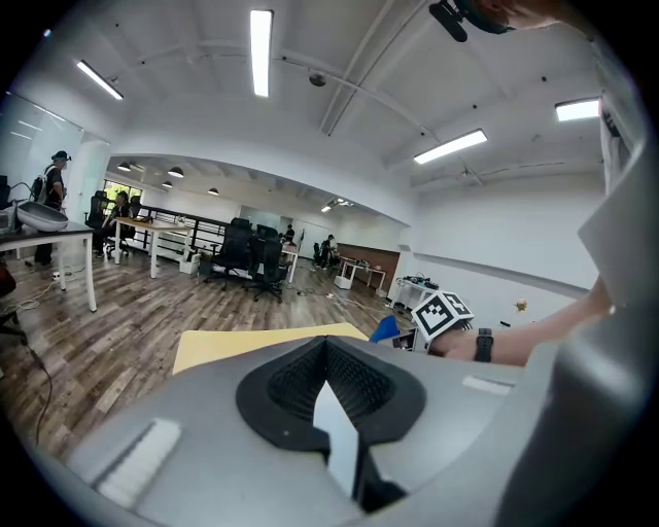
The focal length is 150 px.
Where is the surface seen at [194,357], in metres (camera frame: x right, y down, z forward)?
(-0.297, 0.223, 0.255)

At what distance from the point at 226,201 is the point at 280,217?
1.950m

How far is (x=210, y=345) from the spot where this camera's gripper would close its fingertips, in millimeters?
394

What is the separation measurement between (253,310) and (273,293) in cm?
56.0

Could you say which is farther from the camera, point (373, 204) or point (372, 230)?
point (372, 230)

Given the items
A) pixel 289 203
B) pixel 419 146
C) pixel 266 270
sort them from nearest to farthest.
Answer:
pixel 266 270 < pixel 419 146 < pixel 289 203

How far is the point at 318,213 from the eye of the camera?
5.317 meters

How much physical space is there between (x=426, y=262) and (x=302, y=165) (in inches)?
142.27

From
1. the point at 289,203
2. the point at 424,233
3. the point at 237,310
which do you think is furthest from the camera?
the point at 289,203

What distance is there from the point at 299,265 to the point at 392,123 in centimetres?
494.4

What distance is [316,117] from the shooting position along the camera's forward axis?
2.531 meters

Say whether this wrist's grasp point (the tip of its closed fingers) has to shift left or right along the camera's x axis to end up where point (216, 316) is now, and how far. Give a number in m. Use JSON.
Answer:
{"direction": "left", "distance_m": 1.208}

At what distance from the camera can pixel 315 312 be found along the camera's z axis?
2374mm

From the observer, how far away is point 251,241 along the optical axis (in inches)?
77.34

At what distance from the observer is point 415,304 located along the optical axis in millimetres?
3494

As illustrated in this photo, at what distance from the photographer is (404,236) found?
392.9 cm

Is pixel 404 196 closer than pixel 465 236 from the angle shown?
No

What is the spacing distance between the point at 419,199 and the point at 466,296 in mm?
2783

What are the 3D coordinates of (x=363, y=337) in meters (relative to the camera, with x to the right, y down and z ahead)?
(0.153, 0.302, 0.560)

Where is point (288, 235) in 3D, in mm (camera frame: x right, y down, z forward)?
(-1247, -868, 5281)

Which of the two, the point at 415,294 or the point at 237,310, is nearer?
the point at 237,310

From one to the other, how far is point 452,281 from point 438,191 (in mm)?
2240

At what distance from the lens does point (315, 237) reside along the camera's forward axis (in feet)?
18.064

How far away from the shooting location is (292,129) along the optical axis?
263.2cm

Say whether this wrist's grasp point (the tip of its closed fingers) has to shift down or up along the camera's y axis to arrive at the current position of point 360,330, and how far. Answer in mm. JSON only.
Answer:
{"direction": "down", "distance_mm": 985}

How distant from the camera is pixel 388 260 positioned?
4762 millimetres

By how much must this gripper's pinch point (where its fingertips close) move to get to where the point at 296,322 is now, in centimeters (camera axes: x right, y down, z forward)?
(-37.9, 76.0, 180.3)
